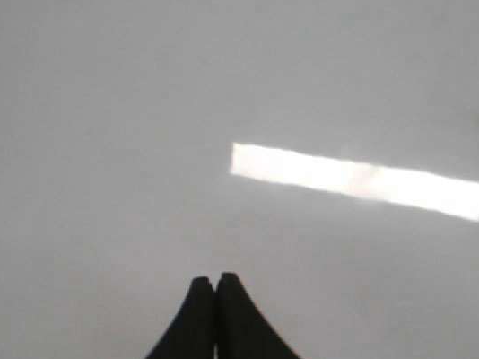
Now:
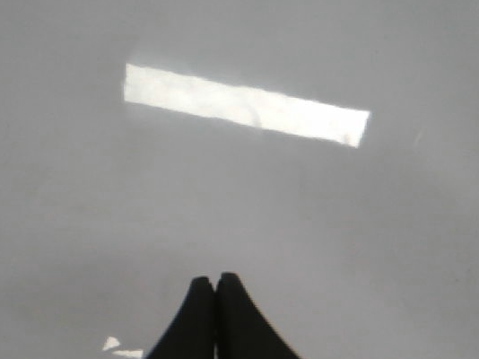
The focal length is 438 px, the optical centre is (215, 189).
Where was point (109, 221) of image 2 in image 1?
out of view
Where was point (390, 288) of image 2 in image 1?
out of view
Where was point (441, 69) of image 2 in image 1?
out of view
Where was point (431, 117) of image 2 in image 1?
out of view
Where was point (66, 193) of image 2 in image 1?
hidden
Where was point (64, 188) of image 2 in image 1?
hidden
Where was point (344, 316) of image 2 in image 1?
out of view
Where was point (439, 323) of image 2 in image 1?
out of view
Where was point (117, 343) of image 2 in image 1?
out of view
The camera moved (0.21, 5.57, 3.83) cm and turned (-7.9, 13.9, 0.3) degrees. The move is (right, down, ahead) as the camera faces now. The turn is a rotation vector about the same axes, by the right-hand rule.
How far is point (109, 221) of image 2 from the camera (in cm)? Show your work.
Match in image 1: out of view, so can't triangulate
Estimated depth ≈ 19.9 cm
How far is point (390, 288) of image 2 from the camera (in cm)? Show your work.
Match in image 1: out of view, so can't triangulate
Estimated depth ≈ 20.3 cm
